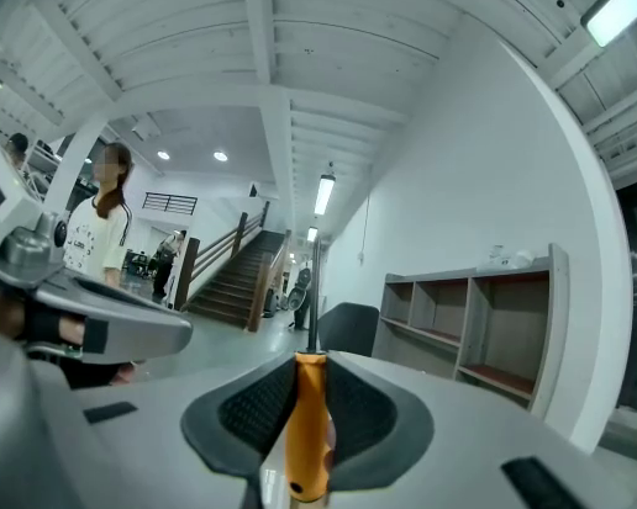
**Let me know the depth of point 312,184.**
about 3.05m

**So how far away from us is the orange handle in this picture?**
about 0.08m

